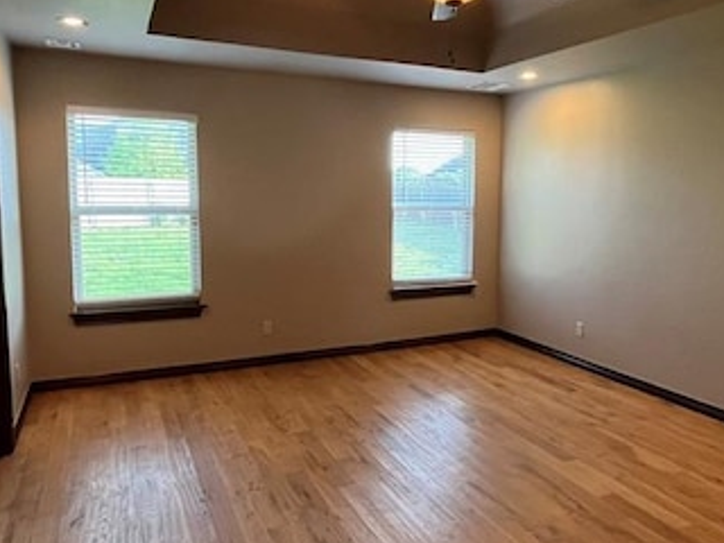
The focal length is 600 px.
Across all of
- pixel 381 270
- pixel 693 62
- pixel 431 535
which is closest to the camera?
pixel 431 535

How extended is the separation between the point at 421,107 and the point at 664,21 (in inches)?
93.0

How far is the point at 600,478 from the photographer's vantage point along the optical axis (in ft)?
9.96

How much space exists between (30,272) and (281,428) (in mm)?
2074

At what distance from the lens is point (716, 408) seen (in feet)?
12.5

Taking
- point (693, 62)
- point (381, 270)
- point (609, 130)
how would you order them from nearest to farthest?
point (693, 62), point (609, 130), point (381, 270)

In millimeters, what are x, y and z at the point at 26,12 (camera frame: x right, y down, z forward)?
(-1743, -1360, 3179)

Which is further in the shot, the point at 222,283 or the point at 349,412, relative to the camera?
the point at 222,283

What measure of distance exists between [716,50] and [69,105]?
4274 mm

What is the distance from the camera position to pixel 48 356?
4361 mm

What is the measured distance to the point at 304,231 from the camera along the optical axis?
4.97m

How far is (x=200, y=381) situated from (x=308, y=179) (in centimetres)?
178

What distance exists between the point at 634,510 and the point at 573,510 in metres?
0.28

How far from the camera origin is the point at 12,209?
3.74 m

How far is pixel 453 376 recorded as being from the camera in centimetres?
472

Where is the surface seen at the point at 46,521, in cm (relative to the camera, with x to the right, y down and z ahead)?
(-136, 108, 273)

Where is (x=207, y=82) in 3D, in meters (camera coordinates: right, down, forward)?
(-1.15, -1.42, 4.51)

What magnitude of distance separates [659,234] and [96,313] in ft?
13.2

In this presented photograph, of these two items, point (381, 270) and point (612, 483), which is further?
point (381, 270)

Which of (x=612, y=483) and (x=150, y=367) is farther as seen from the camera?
(x=150, y=367)

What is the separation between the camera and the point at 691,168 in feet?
12.6

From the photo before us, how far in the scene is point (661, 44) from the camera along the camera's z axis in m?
3.59

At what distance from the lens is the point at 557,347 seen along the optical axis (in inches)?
203
